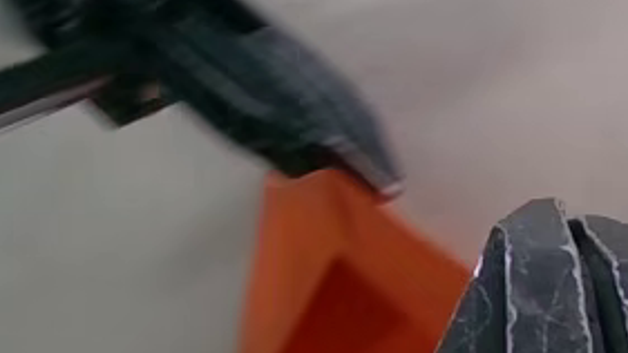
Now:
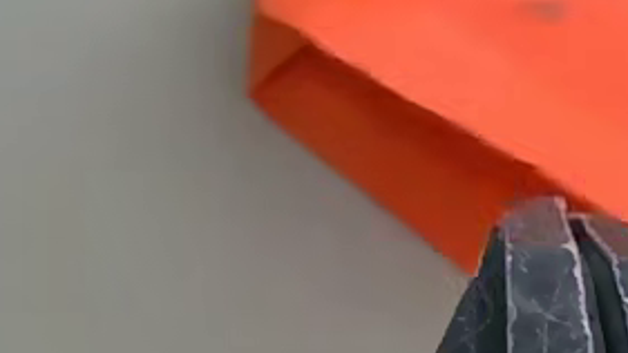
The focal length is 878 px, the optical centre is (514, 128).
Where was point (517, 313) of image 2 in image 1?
on the gripper
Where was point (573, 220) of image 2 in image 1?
on the gripper
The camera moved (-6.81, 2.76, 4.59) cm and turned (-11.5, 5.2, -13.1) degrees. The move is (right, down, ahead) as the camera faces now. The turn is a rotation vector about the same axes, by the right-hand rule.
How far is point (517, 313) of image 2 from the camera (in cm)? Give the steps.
Match in image 1: it moves with the camera, so can't triangulate
Depth by eye ≈ 7.1 cm
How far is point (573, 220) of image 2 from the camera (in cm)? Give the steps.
Match in image 1: it moves with the camera, so can't triangulate
Depth by eye ≈ 8.8 cm
